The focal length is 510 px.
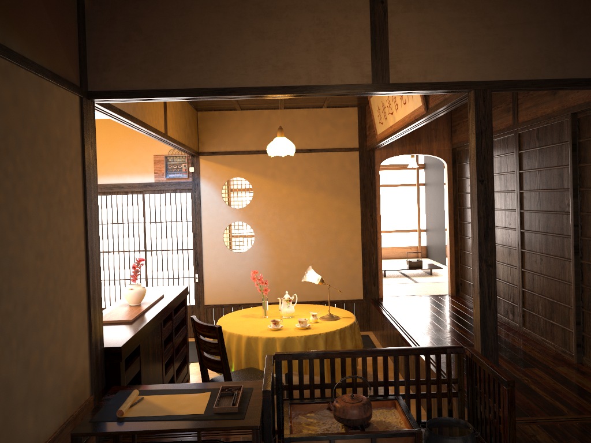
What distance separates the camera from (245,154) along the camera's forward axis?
22.5ft

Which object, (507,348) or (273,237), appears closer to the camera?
(507,348)

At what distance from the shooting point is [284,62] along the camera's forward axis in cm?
298

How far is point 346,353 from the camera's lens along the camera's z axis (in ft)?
9.73

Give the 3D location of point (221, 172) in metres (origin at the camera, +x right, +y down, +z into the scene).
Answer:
(-0.99, -0.46, 6.86)

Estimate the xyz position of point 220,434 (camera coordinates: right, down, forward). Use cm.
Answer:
(-45, 136, 305)

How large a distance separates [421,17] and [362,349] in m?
1.98

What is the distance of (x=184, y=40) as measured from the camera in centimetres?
297

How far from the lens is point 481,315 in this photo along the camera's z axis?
302 cm

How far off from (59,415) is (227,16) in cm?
230

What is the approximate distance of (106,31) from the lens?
296 cm

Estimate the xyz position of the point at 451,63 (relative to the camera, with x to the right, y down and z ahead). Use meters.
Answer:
(0.92, -0.84, 3.01)

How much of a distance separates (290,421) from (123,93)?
2.02 m

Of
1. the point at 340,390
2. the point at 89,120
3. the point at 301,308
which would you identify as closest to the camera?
the point at 89,120

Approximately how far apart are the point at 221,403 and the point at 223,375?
1377 millimetres

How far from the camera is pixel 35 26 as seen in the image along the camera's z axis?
237 centimetres

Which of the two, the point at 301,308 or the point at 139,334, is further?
the point at 301,308

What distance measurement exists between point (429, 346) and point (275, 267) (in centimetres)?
404

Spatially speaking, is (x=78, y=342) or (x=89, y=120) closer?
(x=78, y=342)

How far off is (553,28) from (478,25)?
45cm

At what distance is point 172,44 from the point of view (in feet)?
9.73

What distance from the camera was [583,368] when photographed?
13.0ft

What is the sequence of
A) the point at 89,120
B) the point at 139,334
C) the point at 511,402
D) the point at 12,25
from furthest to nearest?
the point at 139,334, the point at 89,120, the point at 511,402, the point at 12,25
